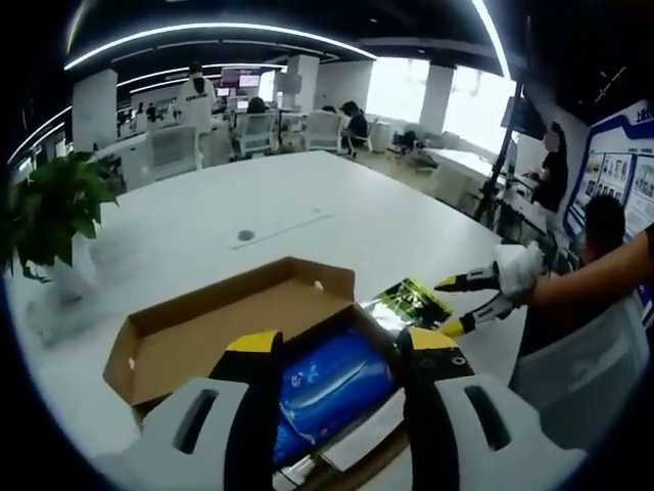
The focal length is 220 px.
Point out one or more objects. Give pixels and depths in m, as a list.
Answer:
- blue wrapped pack [327,384]: 0.187 m
- open shoe box [203,332]: 0.234 m
- pouch [409,302]: 0.364 m

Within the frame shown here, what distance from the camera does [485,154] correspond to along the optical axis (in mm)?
3451

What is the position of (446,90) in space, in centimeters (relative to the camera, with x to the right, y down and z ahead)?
(239.4, -322.5, 350.3)

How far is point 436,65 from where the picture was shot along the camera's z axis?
3.348 metres

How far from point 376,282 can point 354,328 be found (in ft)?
0.532

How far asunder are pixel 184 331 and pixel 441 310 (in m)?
0.427

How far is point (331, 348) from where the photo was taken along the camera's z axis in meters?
0.228

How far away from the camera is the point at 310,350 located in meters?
0.224

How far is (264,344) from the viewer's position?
8.9cm

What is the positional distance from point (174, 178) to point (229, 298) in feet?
2.415

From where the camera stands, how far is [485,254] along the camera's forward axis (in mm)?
528

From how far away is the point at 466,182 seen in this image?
93.19 inches

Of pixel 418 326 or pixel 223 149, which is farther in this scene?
pixel 223 149

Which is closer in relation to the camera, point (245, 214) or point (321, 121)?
point (245, 214)

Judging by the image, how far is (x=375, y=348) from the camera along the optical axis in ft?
0.751

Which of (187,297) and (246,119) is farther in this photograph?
(246,119)

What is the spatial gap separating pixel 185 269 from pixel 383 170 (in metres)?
3.522

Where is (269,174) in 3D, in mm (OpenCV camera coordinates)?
(-259, -242, 780)
